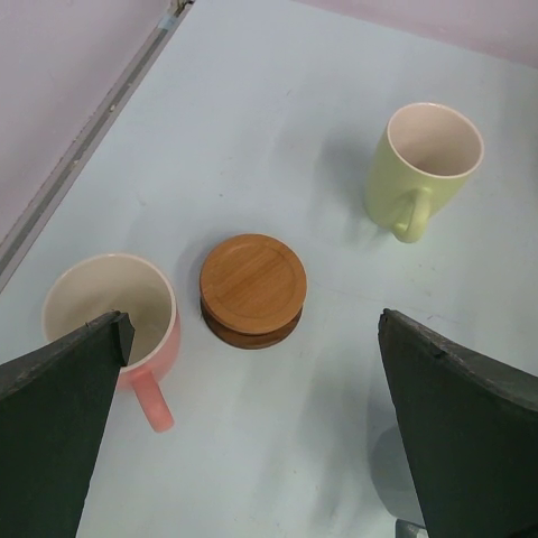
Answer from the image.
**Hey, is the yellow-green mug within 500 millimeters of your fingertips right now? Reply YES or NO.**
YES

